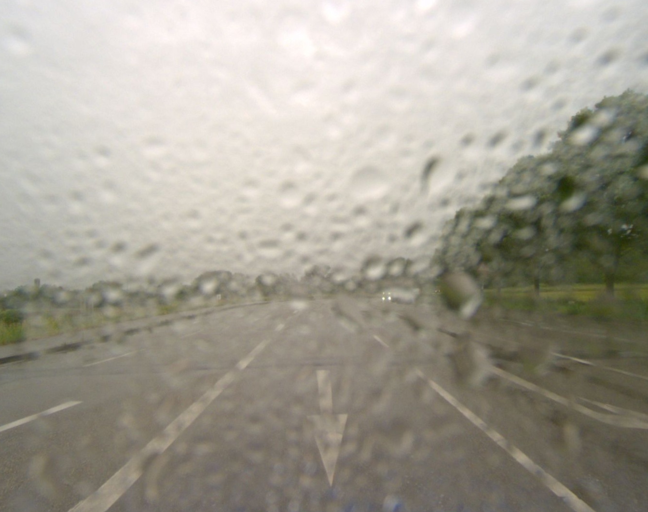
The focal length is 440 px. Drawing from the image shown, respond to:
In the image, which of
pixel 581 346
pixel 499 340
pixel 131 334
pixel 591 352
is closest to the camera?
pixel 591 352

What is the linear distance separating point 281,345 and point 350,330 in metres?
4.74

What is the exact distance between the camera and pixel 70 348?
46.0ft

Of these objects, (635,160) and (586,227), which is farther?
(586,227)

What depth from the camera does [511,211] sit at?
117ft

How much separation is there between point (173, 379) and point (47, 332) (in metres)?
11.6

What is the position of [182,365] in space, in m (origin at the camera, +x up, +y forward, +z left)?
(-2.64, 10.13, 3.42)

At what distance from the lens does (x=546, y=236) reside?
33350mm

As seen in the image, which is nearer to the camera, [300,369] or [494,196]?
[300,369]

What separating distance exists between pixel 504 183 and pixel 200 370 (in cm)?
3354

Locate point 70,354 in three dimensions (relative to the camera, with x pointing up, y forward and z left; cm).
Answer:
(-328, 1390, 843)

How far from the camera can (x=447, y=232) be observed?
218ft

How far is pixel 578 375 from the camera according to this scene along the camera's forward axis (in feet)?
25.2

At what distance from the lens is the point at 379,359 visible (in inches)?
392

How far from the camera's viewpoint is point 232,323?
74.0 feet

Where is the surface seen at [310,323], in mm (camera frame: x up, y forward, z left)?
(-3221, 20221, 692)

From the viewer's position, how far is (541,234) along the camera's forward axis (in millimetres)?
30368

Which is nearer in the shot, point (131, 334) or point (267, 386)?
point (267, 386)

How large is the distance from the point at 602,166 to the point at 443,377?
21.5 m

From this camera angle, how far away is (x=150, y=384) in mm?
8029

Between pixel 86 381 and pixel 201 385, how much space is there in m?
2.82

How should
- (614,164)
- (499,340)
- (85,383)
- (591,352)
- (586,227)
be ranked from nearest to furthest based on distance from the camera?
(85,383)
(591,352)
(499,340)
(614,164)
(586,227)

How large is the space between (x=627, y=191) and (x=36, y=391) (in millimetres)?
22459
